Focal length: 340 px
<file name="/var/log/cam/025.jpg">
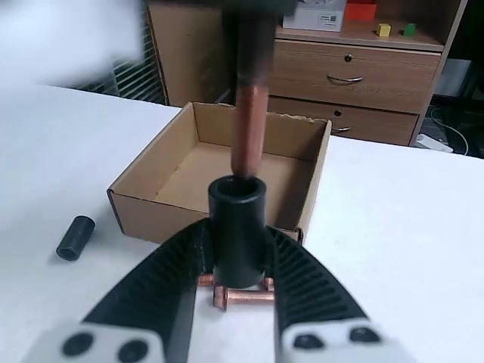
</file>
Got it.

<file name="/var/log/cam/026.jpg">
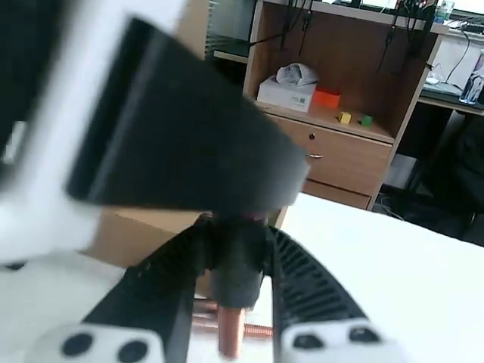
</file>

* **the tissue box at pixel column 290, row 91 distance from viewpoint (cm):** 131.8
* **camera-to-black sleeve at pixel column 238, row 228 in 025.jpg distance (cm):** 11.9
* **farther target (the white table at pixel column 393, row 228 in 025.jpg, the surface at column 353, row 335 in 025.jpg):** white table at pixel column 393, row 228 in 025.jpg
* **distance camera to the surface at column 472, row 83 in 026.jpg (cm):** 152.0
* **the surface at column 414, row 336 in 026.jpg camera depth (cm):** 27.1
